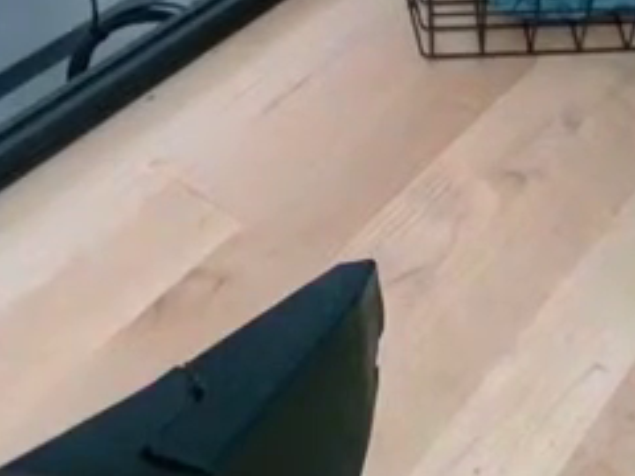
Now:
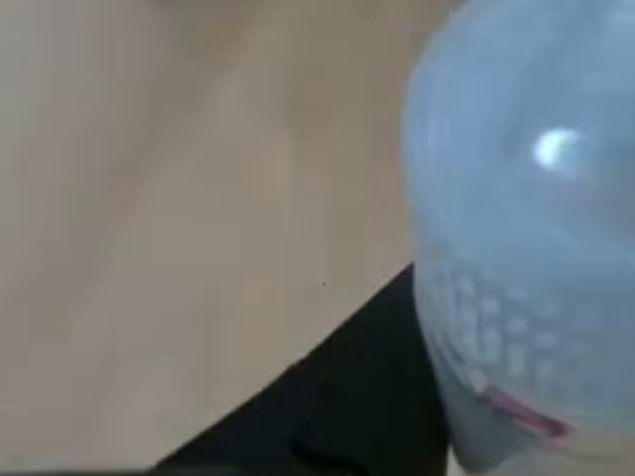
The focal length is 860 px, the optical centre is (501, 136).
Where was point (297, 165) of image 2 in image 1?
[505, 217]
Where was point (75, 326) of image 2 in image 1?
hidden
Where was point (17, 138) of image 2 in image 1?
[321, 139]
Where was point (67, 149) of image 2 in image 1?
[354, 157]
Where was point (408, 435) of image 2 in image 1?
on the gripper
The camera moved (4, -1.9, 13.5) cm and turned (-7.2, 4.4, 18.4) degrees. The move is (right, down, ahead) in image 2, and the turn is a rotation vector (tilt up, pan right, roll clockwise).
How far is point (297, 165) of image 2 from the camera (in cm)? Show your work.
Same point in image 1: (505, 217)
Lens distortion: small
With the camera's turn undone = (505, 217) rotated by (7.2, -4.4, -18.4) degrees = (448, 116)
Disparity in x = 448 − 297 = 151 px
Pixels from centre = 448 − 501 = -53 px
Depth = (focal length × move right − pixels from centre × move ahead) / disparity = (860 × 4 − (-53) × 13.5) / 151 = (3440 − (-715.5)) / 151 = 4155.5 / 151 = 27.5 cm
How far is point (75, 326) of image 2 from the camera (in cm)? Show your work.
Same point in image 1: hidden, so can't triangulate
Depth by eye ≈ 25.2 cm
